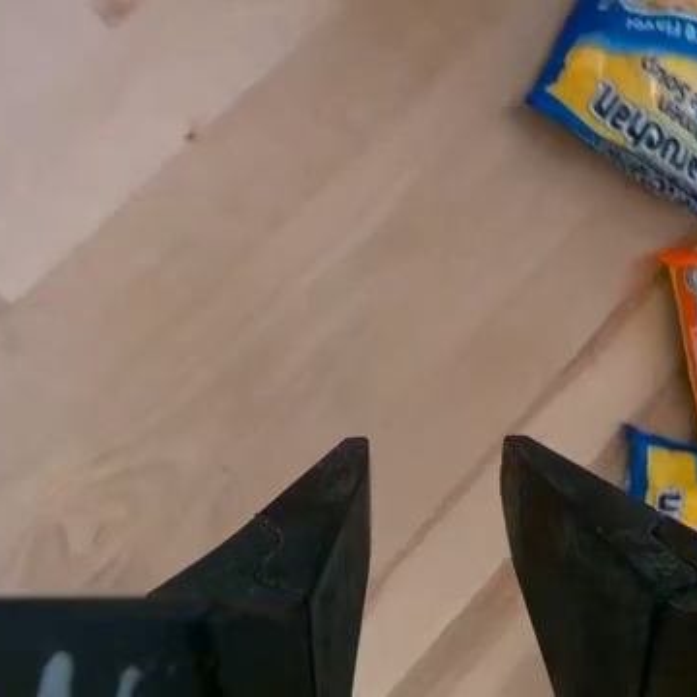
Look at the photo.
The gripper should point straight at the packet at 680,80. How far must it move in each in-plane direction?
right 0.118 m, up 0.075 m
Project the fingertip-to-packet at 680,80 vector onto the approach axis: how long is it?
0.197 m
